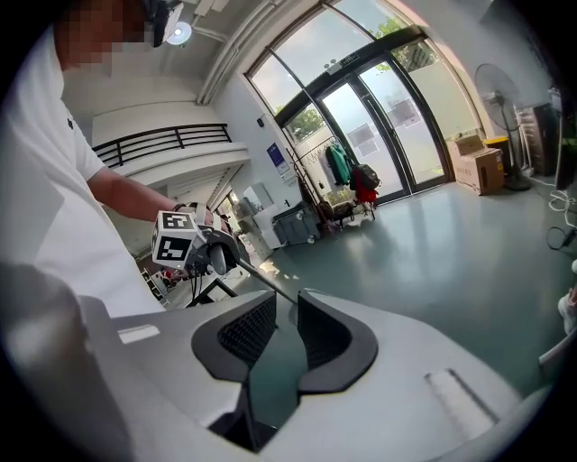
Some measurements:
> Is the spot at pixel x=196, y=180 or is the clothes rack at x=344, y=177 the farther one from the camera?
spot at pixel x=196, y=180
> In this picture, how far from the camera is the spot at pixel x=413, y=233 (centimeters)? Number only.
116
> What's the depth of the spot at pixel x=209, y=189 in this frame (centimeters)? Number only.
387
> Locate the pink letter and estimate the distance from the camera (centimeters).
Not in this picture.
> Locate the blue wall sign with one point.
x=273, y=154
